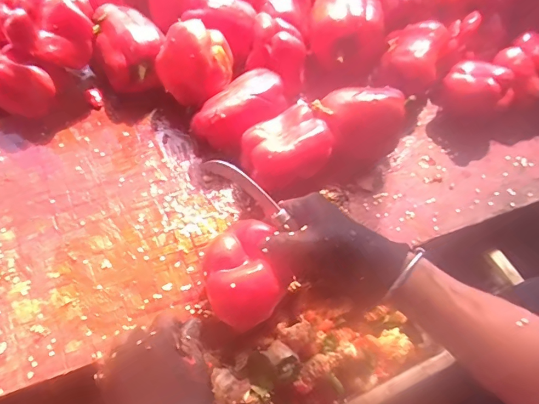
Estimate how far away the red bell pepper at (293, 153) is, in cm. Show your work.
Edge pixels: (246, 170), (328, 125)
Actual span ~ 11.5 cm
Span in pixels = sqrt((328 - 246)**2 + (170 - 125)**2) = 94 px
Focal length ~ 410 px
Distance from the camera = focal length * actual span / span in pixels = 410 * 11.5 / 94 = 50.2 cm
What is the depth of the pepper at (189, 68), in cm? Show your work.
Edge pixels: (194, 18), (194, 107)
Actual span ~ 11.4 cm
Span in pixels = 107 - 18 = 89 px
Distance from the camera = focal length * actual span / span in pixels = 410 * 11.4 / 89 = 52.5 cm
